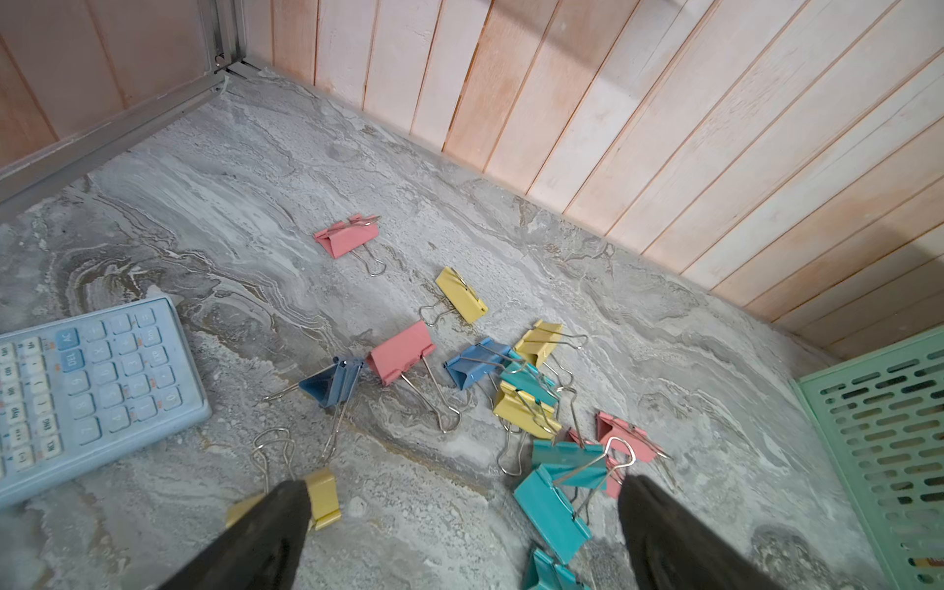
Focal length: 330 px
### To push the yellow clip at (321, 494) off the farther of the photo's left and right edges, which side of it do I poke, left or right?
left

### Does the yellow clip at (321, 494) lie within pixel columns width / 2 to width?
no

